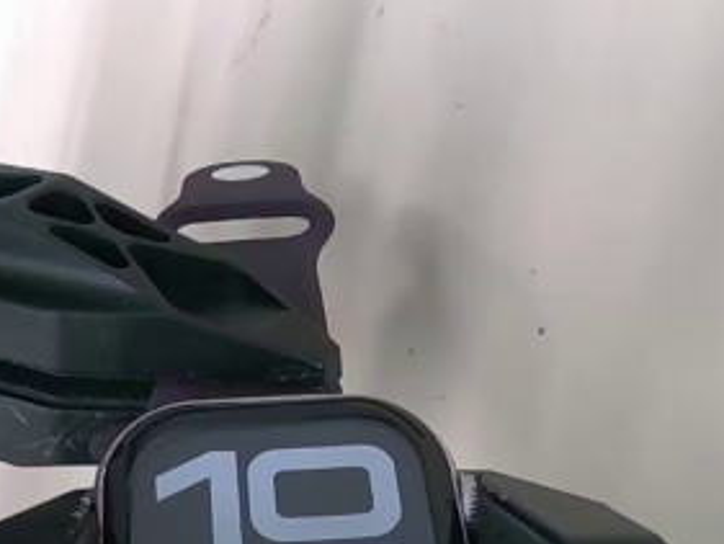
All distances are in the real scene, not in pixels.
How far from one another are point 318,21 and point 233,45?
1.62 inches

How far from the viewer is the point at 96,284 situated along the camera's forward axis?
0.339 ft

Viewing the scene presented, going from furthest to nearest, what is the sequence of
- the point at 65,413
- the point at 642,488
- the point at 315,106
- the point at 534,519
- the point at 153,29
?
the point at 153,29
the point at 315,106
the point at 642,488
the point at 65,413
the point at 534,519

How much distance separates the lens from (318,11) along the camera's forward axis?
0.231 metres

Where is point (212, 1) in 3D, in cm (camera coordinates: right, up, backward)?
(-4.1, 7.2, -28.0)

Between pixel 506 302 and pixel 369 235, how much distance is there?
4.1cm

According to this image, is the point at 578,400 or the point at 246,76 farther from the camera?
the point at 246,76

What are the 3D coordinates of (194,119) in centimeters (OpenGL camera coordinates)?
(-4.5, 4.0, -27.5)

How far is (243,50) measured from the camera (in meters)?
0.258

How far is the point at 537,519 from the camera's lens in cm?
8.5

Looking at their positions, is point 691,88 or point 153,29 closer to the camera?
point 691,88

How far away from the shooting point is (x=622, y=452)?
0.461ft

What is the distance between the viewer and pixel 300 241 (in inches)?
5.87

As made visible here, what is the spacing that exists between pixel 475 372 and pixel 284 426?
7.5cm

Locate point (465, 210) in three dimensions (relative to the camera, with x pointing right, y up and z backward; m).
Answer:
(0.016, 0.010, -0.176)

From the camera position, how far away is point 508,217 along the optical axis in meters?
0.168

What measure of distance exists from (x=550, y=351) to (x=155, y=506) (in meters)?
0.080

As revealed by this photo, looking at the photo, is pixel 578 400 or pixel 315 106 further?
pixel 315 106

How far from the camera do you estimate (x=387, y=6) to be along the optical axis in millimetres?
209

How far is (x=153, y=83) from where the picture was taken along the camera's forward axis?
0.306 meters

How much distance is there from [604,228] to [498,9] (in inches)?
1.93

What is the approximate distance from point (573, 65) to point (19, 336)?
9.7cm

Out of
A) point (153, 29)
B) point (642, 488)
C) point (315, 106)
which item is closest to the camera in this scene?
point (642, 488)
